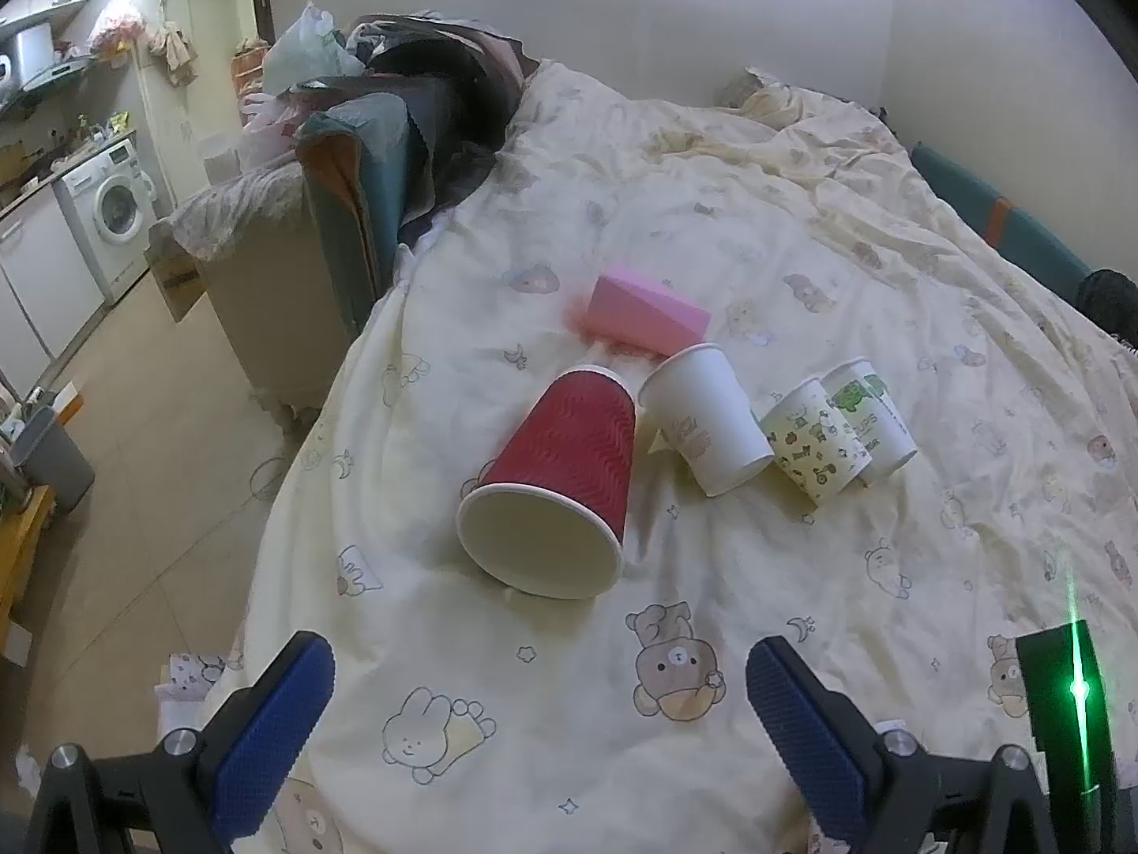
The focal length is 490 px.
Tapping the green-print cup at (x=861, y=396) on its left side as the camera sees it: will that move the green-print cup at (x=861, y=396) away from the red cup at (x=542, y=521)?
Yes
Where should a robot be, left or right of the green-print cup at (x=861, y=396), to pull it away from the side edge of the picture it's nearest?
Left
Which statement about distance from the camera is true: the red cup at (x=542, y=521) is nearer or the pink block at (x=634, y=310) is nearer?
The red cup is nearer
